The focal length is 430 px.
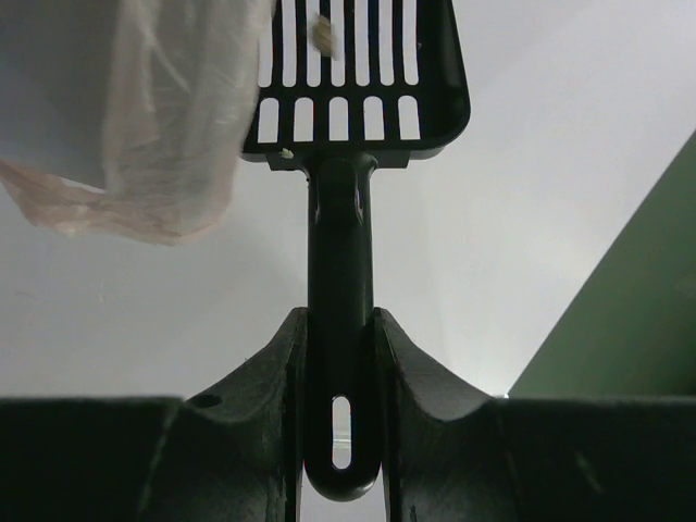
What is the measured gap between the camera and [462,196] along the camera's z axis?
59.4 centimetres

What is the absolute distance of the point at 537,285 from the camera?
28.30 inches

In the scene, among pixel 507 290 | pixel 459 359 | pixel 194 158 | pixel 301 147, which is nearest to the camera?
pixel 194 158

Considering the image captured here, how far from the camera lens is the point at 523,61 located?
0.509 m

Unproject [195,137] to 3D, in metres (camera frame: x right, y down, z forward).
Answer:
(-0.039, -0.032, 0.109)

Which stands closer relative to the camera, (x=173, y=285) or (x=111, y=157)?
(x=111, y=157)

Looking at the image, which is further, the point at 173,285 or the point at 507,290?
the point at 507,290

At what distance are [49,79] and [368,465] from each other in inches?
5.09

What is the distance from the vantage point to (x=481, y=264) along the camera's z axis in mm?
668

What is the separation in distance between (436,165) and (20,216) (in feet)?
1.674

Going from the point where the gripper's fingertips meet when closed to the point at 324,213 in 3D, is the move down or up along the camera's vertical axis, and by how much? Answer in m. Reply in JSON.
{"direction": "up", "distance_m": 0.034}

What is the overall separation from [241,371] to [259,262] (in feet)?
1.677

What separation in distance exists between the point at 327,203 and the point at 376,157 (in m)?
0.032

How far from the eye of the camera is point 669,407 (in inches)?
1.32

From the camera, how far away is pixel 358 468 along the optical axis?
0.117 m

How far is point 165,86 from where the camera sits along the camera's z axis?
98 millimetres

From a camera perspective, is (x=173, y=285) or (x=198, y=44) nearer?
(x=198, y=44)

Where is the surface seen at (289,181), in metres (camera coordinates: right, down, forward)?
(-0.071, -0.102, 0.540)

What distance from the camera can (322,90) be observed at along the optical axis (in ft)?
0.597

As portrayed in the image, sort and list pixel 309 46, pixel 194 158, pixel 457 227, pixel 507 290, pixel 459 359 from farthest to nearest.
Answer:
pixel 459 359, pixel 507 290, pixel 457 227, pixel 309 46, pixel 194 158

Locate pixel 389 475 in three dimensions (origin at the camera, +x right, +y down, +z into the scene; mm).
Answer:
(10, 47, 93)

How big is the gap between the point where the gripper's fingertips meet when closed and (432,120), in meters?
0.088

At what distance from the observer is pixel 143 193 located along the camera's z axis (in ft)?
0.419

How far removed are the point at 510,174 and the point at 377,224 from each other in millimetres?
198

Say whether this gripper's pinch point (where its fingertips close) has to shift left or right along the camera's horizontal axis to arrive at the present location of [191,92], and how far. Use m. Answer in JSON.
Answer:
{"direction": "left", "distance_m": 0.035}

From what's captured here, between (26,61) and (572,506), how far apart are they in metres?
0.135

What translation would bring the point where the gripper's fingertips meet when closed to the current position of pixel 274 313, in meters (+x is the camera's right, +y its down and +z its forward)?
(-0.106, 0.060, 0.494)
